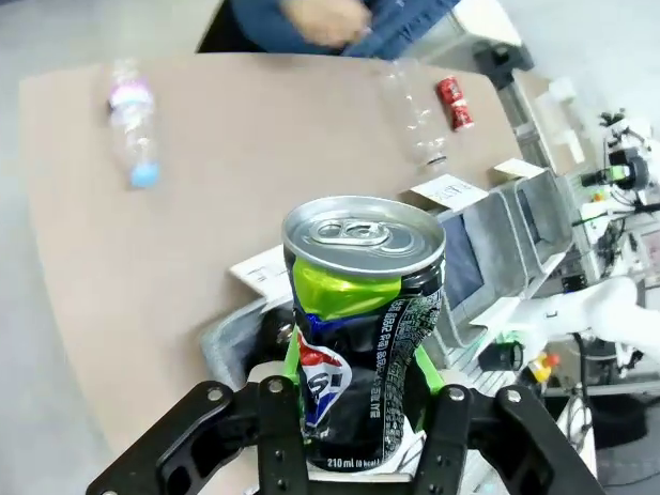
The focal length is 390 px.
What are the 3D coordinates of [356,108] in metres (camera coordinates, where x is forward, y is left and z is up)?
(0.690, -0.050, 0.259)

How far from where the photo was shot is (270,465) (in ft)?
0.267

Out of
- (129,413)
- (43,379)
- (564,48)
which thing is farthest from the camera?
(564,48)

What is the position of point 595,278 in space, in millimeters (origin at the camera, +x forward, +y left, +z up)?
(1738, -1423, -163)

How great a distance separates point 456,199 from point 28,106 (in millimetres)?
680

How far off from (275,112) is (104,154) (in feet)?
0.894

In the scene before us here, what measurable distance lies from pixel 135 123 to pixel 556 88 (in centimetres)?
244.8

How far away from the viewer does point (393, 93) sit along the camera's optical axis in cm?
76.3

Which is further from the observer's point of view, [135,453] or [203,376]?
[203,376]

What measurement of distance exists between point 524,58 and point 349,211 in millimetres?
3551

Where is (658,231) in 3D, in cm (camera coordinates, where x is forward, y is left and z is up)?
(213.6, -244.0, 12.5)

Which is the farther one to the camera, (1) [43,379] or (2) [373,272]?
(1) [43,379]

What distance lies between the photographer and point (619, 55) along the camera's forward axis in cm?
243.0

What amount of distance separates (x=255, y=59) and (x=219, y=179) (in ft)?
0.758

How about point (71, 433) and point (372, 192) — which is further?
point (71, 433)

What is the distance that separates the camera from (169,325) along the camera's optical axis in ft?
1.416

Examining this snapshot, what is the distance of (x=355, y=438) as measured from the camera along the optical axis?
12.3 cm

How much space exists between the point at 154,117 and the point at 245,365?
1.146 feet

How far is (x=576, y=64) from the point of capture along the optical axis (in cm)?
279.2

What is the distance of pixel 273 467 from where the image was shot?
8.1 cm

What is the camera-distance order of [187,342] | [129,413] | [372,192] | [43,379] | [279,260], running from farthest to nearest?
1. [43,379]
2. [372,192]
3. [279,260]
4. [187,342]
5. [129,413]

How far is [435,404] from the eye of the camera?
103 mm

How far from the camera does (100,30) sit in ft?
3.986
